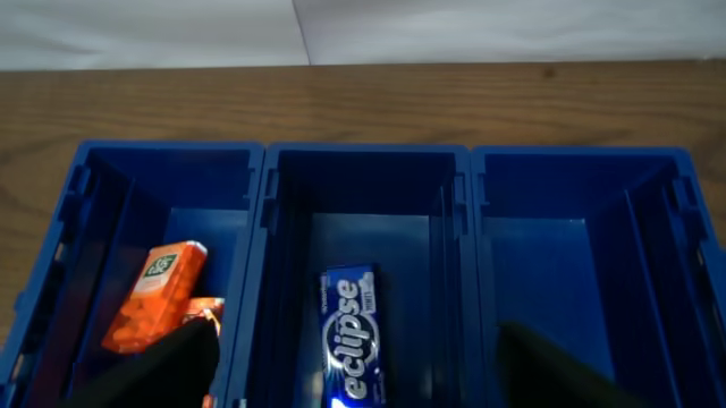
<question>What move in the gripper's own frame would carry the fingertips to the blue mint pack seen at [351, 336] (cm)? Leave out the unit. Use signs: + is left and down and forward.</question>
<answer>(0.7, 7.6, 6.4)</answer>
